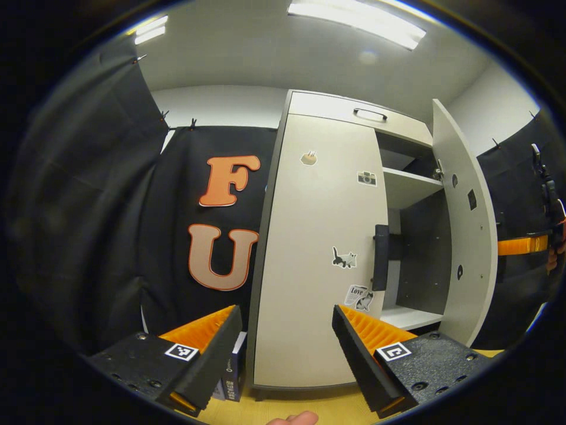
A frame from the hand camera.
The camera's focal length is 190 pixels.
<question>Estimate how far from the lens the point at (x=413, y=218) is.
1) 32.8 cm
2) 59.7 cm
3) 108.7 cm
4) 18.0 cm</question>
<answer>2) 59.7 cm</answer>
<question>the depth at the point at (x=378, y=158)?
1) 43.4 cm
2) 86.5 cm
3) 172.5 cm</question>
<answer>1) 43.4 cm</answer>
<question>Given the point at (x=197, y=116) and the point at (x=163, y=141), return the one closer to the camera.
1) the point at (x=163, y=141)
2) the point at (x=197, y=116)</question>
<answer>1) the point at (x=163, y=141)</answer>
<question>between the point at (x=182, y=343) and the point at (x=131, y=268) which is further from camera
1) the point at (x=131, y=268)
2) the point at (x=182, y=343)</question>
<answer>1) the point at (x=131, y=268)</answer>
